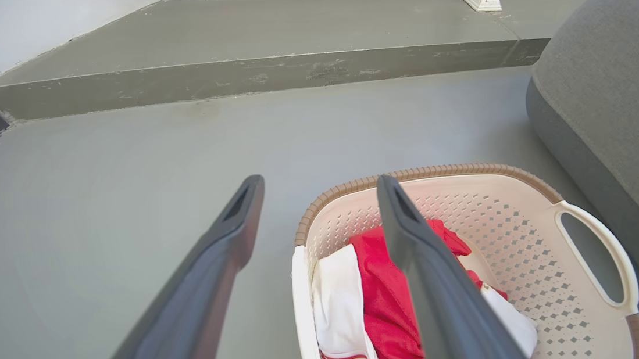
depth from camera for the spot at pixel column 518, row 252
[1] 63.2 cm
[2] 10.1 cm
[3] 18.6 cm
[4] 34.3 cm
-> [4]
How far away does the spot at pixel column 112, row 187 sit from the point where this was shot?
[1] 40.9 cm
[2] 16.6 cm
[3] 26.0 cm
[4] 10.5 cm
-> [1]
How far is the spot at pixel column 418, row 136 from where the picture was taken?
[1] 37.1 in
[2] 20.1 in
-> [2]
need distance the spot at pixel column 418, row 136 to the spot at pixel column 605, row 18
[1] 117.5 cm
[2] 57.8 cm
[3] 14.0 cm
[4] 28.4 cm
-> [4]
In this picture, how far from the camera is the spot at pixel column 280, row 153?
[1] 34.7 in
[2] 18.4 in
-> [2]
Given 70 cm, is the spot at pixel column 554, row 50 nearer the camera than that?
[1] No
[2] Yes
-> [2]
